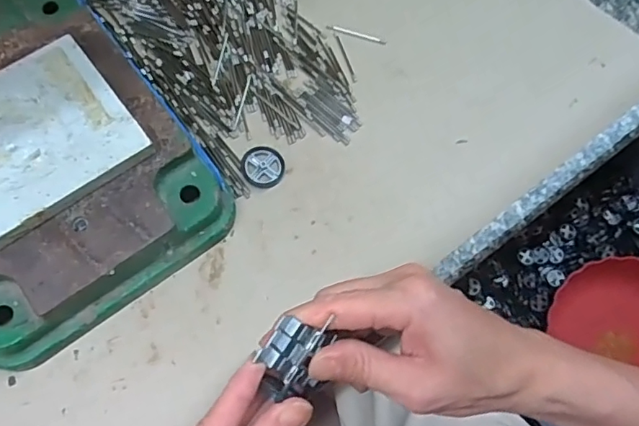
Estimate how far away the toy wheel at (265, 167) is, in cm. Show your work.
Opposite edges: (240, 167), (285, 167)
Actual size ≈ 2.9 cm
Apparent size = 285 - 240 = 45 px
Focal length ≈ 530 px
Distance = focal length · actual size / apparent size = 530 · 2.9 / 45 = 34.2 cm
